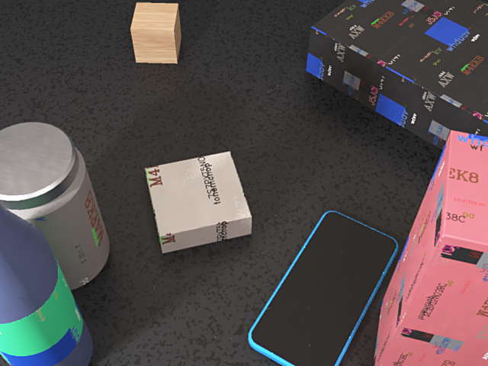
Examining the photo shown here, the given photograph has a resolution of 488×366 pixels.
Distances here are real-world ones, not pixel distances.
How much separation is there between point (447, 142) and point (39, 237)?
0.242 m

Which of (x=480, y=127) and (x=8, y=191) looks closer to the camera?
(x=8, y=191)

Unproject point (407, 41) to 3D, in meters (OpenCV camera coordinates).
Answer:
(0.163, -0.141, 0.612)

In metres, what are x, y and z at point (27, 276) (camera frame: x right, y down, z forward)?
(-0.124, 0.053, 0.352)

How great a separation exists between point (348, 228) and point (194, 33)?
31.1cm

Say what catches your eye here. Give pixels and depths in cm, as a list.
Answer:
- cube (156, 33): 64.7 cm
- box (197, 201): 53.0 cm

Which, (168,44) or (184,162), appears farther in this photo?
(168,44)

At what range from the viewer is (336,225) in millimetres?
540

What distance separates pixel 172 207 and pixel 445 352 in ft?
0.817

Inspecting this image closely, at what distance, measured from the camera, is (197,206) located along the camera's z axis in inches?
20.74

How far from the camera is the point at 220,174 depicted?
54.8cm

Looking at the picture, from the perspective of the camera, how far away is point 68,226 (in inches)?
17.46

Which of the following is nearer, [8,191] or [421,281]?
[421,281]

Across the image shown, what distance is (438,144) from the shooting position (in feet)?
1.975

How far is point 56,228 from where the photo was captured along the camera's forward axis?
17.17 inches

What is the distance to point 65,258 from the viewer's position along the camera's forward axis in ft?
1.532

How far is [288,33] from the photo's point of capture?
2.338 ft

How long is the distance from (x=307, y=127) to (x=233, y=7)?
8.32 inches
